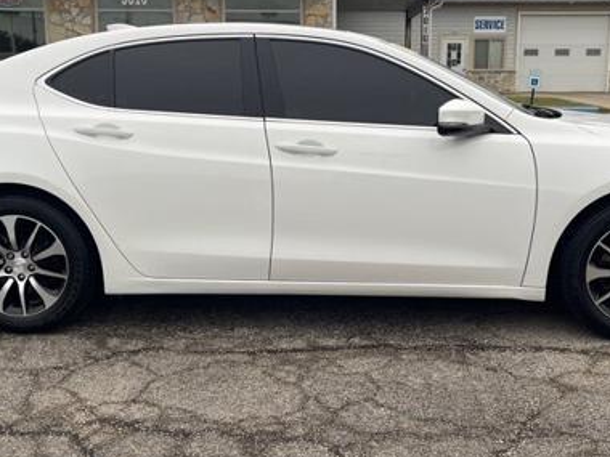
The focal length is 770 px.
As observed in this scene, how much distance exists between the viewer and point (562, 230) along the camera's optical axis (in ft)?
12.4

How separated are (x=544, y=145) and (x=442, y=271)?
0.80 meters

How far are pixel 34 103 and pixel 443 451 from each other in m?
2.61

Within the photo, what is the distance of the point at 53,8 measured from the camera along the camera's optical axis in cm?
1827

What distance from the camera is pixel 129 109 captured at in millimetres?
3893

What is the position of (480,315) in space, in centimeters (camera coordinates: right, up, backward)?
(98, -48, -432)

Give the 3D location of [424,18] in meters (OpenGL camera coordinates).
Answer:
(3.27, 5.75, -20.86)

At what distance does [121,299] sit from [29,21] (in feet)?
51.8

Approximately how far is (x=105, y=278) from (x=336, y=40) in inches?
66.5

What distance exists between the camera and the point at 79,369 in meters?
3.64

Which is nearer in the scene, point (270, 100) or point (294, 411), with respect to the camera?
point (294, 411)

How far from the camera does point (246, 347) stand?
3.89 meters

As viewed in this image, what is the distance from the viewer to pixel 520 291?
12.7ft

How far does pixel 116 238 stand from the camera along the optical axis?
390cm

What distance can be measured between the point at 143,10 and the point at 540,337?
53.7ft

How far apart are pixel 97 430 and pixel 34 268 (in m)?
1.23

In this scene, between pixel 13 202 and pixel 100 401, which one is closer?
pixel 100 401

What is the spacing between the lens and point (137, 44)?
4.00 metres

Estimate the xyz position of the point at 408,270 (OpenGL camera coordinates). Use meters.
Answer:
(0.51, -0.21, -3.83)

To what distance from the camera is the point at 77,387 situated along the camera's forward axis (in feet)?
11.3

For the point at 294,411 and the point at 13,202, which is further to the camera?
the point at 13,202
